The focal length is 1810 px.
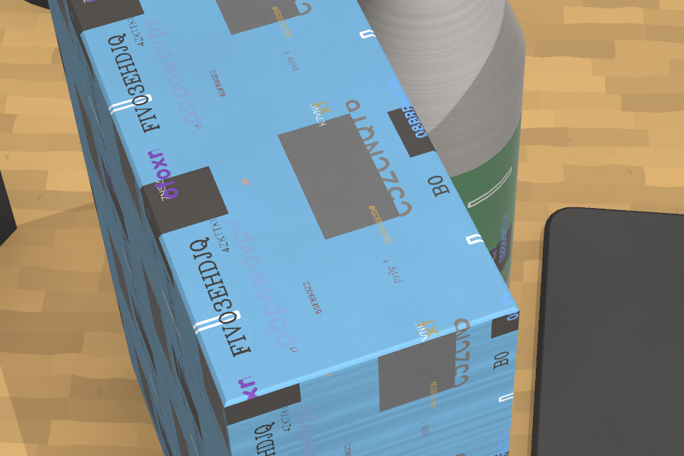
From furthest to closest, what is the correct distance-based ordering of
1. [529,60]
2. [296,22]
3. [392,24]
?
[529,60], [392,24], [296,22]

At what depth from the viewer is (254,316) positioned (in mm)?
361

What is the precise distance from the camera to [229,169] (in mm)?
384

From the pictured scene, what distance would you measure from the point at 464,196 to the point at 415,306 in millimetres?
165

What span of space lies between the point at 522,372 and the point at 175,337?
0.737 ft

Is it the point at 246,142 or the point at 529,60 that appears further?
the point at 529,60

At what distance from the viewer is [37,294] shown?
0.635 m

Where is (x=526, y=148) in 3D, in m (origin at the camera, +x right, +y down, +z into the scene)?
(0.068, -0.029, 0.668)

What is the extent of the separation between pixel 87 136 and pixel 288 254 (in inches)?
5.21

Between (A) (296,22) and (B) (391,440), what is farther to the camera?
(A) (296,22)

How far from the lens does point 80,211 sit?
657mm

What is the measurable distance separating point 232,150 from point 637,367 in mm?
252

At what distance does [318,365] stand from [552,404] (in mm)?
251

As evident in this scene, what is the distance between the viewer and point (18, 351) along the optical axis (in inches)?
24.45

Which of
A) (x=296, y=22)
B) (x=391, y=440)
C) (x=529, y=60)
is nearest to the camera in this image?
(x=391, y=440)

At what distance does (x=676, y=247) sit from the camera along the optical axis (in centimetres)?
62.8

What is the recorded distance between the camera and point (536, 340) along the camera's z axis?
617 mm

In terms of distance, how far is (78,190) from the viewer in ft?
2.176

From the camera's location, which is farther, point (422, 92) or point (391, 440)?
point (422, 92)

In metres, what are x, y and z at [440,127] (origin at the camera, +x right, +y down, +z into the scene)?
(0.027, -0.027, 0.495)

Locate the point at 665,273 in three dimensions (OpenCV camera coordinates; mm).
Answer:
(111, 16, 622)

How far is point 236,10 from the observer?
412 millimetres
